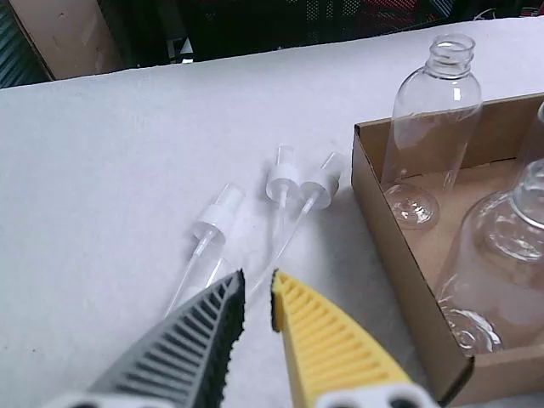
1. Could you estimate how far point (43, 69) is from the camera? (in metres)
1.151
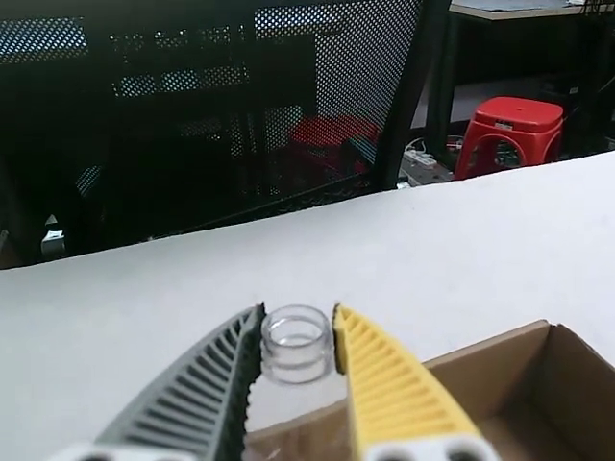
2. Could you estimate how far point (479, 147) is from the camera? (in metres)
1.570
